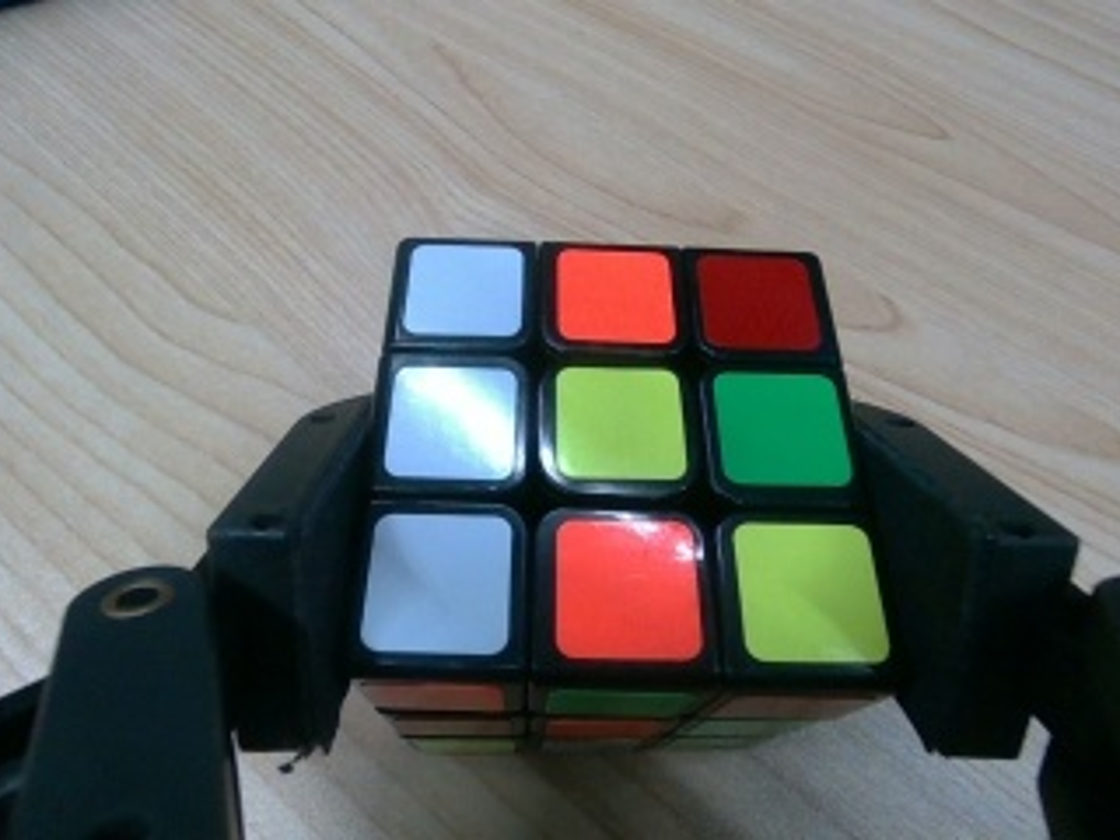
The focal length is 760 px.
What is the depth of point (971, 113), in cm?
19.8
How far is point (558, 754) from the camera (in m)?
0.120
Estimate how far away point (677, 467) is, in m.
0.074
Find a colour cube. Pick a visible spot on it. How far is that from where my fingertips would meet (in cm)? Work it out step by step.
Where the fingertips would meet: pixel (583, 463), depth ≈ 11.2 cm
Colour cube: pixel (614, 460), depth ≈ 7.3 cm
Ahead = object depth - fingertip depth = 7.3 - 11.2 = -3.9 cm
Right of the fingertips ≈ 0.0 cm
Down from the fingertips ≈ -0.3 cm
Total distance = sqrt(ahead^2 + right^2 + down^2) = sqrt((-3.9)^2 + 0.0^2 + (-0.3)^2) = 3.9 cm
